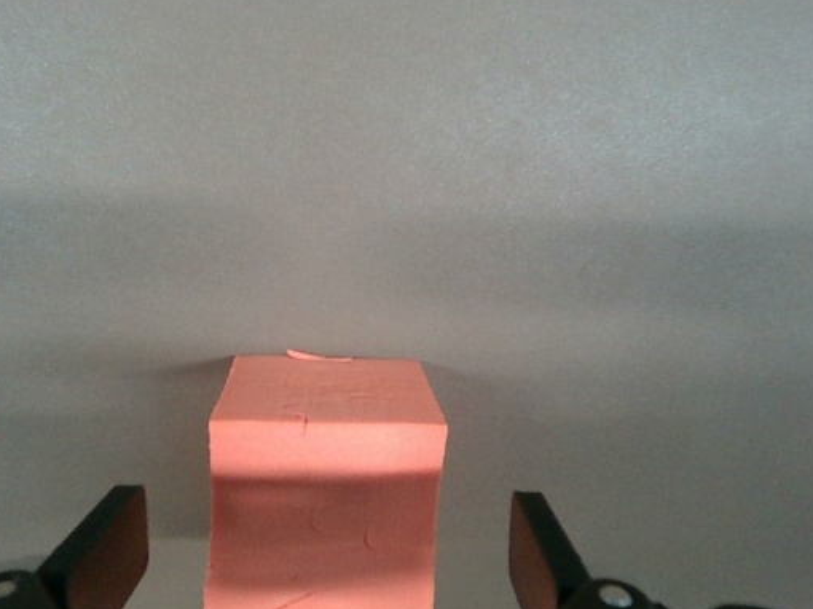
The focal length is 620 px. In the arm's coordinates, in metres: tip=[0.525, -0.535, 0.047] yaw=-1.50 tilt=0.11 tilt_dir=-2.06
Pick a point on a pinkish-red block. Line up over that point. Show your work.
Pinkish-red block: at (325, 445)
Where the gripper would land: (329, 525)
Gap right in the picture ≈ 0.000 m
Gap up in the picture ≈ 0.025 m
Picture right, in the arm's axes = (cos(yaw), sin(yaw)) = (cos(-1.50), sin(-1.50)) = (0.071, -0.997)
Picture up, in the arm's axes = (-sin(yaw), cos(yaw)) = (0.997, 0.071)
Move = gap right × picture right + gap up × picture up = 0.000 × (0.071, -0.997) + 0.025 × (0.997, 0.071) = (0.025, 0.002) m
New position = tip + move = (0.525, -0.535) + (0.025, 0.002) = (0.550, -0.533) m
Distance to move = √(0.025² + 0.002²) = 0.025 m
Lined up before the move (within 0.02 m)? 0.025 ≥ 0.02, so no
